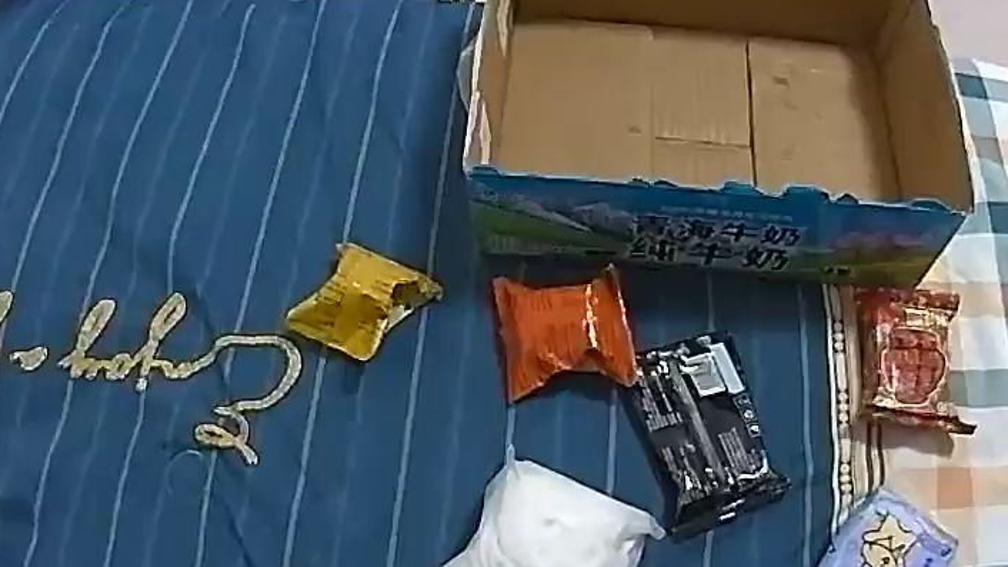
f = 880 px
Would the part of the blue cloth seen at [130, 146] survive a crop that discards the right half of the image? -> yes
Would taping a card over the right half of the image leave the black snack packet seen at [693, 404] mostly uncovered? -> no
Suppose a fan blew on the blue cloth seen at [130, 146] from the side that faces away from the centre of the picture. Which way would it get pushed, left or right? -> right
